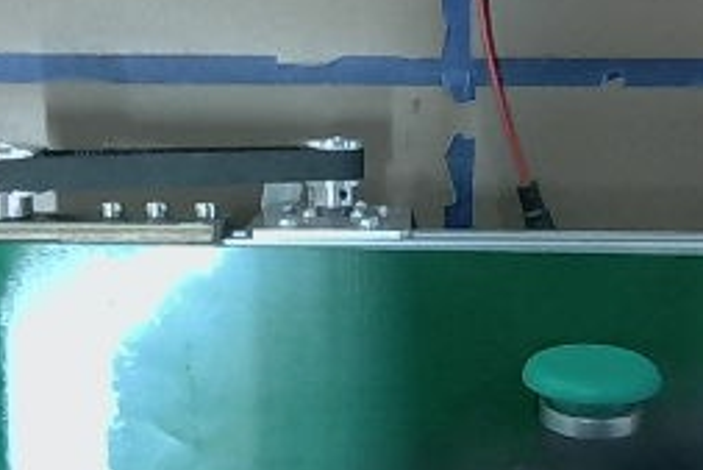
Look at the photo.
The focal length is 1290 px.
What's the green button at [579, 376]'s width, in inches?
0.8 in

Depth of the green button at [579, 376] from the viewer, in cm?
37.1 cm

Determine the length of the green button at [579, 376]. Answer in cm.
3.9 cm

